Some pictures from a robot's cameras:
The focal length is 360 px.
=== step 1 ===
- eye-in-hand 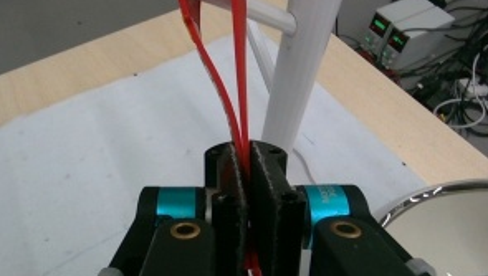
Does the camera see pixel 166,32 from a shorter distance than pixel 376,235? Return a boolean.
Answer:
False
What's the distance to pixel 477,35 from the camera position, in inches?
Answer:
Measured from the camera, pixel 477,35 is 48.8 inches away.
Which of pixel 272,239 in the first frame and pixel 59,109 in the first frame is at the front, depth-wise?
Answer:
Of pixel 272,239 in the first frame and pixel 59,109 in the first frame, the camera is closer to pixel 272,239 in the first frame.
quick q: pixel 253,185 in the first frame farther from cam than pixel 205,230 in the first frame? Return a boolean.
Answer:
True
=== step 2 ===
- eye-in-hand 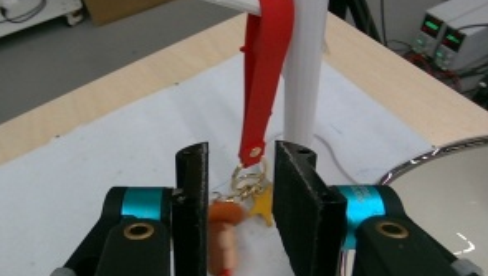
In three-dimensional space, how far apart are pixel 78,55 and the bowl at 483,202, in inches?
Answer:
The distance from pixel 78,55 to the bowl at 483,202 is 62.3 inches.
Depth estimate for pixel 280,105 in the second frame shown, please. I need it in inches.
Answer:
The photo places pixel 280,105 in the second frame shown at a depth of 13.0 inches.
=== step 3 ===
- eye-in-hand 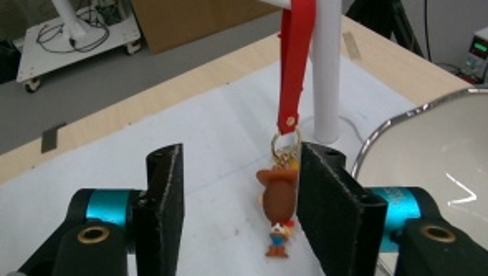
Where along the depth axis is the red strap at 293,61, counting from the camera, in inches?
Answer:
The red strap at 293,61 has a depth from the camera of 10.5 inches.
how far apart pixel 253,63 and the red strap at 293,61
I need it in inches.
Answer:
As the crow flies, pixel 253,63 to the red strap at 293,61 is 9.1 inches.
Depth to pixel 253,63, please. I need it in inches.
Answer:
From where the picture was taken, pixel 253,63 is about 19.4 inches away.
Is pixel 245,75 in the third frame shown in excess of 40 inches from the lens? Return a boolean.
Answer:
False
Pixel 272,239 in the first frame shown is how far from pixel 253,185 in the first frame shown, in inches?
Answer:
The direct distance between pixel 253,185 in the first frame shown and pixel 272,239 in the first frame shown works out to 0.8 inches.
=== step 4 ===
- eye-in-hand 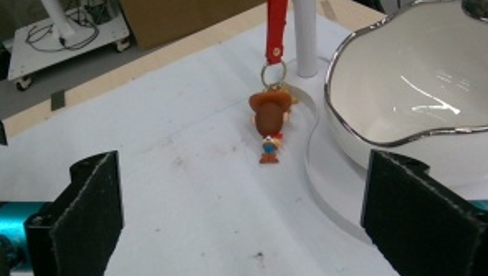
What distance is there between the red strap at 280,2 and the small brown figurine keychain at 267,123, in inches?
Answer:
As the crow flies, the red strap at 280,2 to the small brown figurine keychain at 267,123 is 4.2 inches.
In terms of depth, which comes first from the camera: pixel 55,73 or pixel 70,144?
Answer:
Of pixel 55,73 and pixel 70,144, the shallower in depth is pixel 70,144.
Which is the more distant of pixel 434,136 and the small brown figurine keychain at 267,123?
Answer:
Of the two, pixel 434,136 and the small brown figurine keychain at 267,123, the farther is the small brown figurine keychain at 267,123.
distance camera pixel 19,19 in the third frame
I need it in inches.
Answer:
The distance from the camera to pixel 19,19 in the third frame is 84.7 inches.
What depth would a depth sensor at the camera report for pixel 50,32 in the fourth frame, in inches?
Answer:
The distance from the camera to pixel 50,32 in the fourth frame is 78.8 inches.
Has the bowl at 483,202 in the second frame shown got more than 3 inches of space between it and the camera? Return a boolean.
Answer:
True
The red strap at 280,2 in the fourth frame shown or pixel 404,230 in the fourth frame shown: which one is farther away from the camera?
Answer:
Checking the red strap at 280,2 in the fourth frame shown against pixel 404,230 in the fourth frame shown, the farther from the camera turns out to be the red strap at 280,2 in the fourth frame shown.
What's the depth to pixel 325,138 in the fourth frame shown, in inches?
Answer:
The estimated depth of pixel 325,138 in the fourth frame shown from the camera is 12.4 inches.
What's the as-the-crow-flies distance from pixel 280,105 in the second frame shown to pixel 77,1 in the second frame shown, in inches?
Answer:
The direct distance between pixel 280,105 in the second frame shown and pixel 77,1 in the second frame shown works out to 63.6 inches.
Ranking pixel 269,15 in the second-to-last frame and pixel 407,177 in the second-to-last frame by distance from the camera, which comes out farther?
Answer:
Checking pixel 269,15 in the second-to-last frame against pixel 407,177 in the second-to-last frame, the farther from the camera turns out to be pixel 269,15 in the second-to-last frame.
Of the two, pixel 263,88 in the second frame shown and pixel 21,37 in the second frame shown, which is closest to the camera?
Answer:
Looking at pixel 263,88 in the second frame shown and pixel 21,37 in the second frame shown, what sits nearer the lens is pixel 263,88 in the second frame shown.
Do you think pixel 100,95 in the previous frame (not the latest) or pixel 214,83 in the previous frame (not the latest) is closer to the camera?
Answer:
Between pixel 100,95 in the previous frame (not the latest) and pixel 214,83 in the previous frame (not the latest), the lens is nearest to pixel 214,83 in the previous frame (not the latest).
